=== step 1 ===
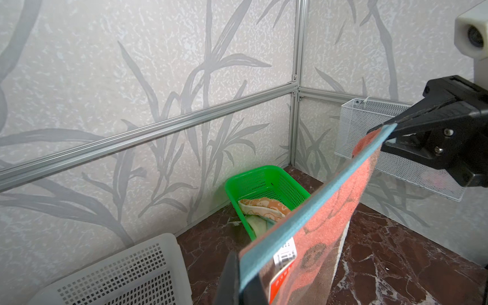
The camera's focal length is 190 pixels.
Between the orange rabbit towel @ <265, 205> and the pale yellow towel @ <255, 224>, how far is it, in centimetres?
Approximately 7.0 cm
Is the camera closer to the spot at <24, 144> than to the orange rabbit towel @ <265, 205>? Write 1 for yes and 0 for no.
1
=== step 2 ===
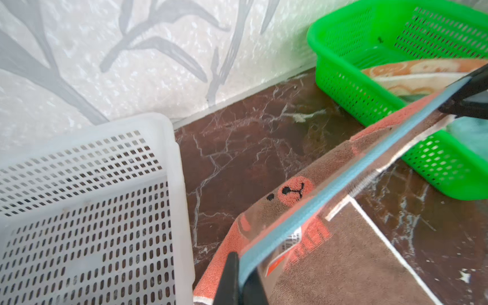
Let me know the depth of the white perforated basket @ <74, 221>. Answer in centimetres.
Approximately 29.5 cm
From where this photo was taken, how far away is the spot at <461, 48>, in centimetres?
Approximately 35.1 cm
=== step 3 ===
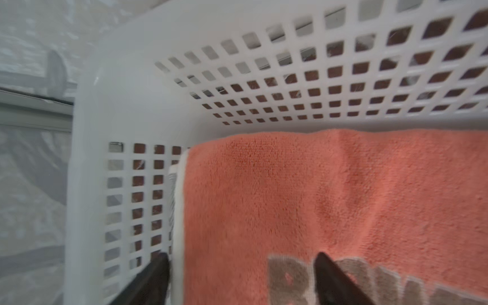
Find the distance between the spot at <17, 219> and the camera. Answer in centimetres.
Approximately 21.4 cm
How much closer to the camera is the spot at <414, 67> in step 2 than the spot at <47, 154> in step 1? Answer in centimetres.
14.7 cm
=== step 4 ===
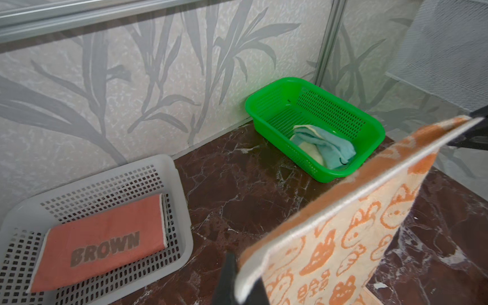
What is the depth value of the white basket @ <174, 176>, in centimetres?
Approximately 45.2 cm
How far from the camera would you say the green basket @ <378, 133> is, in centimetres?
Approximately 54.1 cm
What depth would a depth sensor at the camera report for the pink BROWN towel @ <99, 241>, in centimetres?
Approximately 44.2 cm
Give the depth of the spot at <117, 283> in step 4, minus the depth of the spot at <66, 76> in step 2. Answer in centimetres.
13.3 cm
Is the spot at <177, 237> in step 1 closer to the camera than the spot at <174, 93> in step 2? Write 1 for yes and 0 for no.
0
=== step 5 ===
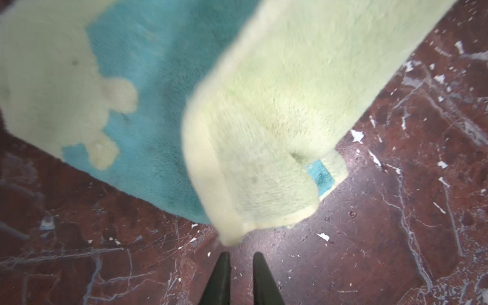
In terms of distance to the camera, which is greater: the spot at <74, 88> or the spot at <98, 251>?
The spot at <98, 251>
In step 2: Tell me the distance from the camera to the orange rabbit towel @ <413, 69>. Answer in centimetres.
Approximately 28.6 cm
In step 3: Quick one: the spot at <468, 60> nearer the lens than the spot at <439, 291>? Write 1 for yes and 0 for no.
1
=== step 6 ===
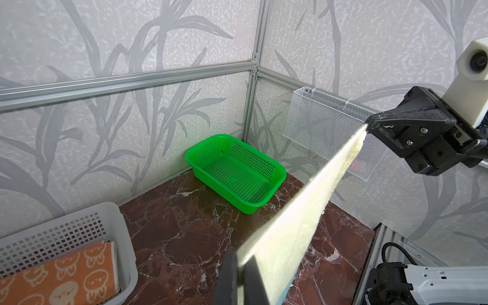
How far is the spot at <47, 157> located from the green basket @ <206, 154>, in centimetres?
Approximately 50.5 cm
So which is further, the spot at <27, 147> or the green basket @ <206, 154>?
The green basket @ <206, 154>
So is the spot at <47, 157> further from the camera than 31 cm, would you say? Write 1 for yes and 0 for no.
1
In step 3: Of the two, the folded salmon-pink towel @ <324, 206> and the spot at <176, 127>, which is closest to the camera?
The folded salmon-pink towel @ <324, 206>
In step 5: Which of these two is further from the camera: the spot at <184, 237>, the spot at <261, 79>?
The spot at <184, 237>
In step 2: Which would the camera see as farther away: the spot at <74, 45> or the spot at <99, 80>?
The spot at <99, 80>
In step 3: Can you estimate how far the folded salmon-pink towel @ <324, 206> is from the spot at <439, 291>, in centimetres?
Approximately 6.9 cm
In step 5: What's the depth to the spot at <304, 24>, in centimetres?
Approximately 8.8 cm
